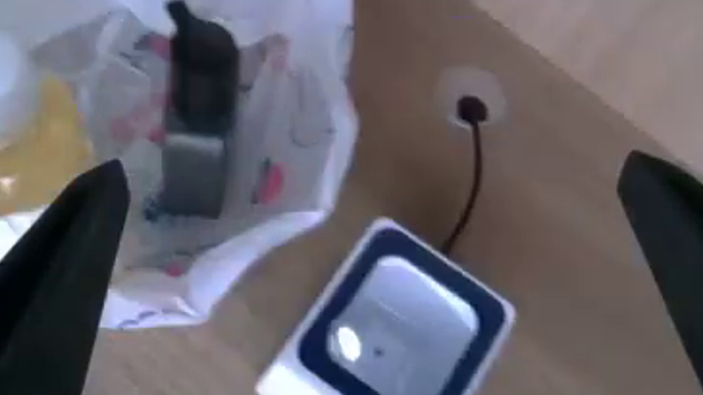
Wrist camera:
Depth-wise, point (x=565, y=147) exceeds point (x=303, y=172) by 154 mm.
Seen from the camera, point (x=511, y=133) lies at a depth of 494 mm.
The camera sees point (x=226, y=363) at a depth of 364 mm.
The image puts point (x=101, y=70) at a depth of 413 mm.
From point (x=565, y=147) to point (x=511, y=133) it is 46 mm.
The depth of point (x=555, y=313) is 440 mm.
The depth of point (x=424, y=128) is 472 mm.
